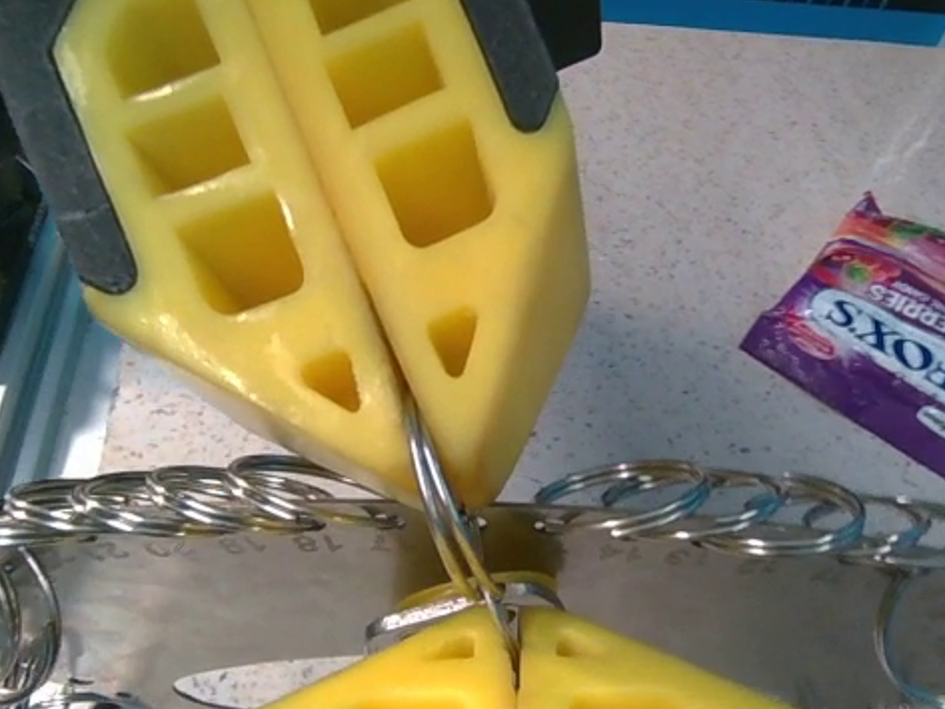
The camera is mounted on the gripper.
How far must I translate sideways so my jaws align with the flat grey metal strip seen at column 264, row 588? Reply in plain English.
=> The left/right displacement of the flat grey metal strip seen at column 264, row 588 relative to the tool tip is 36 mm left.
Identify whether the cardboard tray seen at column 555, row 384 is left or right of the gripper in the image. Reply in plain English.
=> There isn't a cardboard tray in this view.
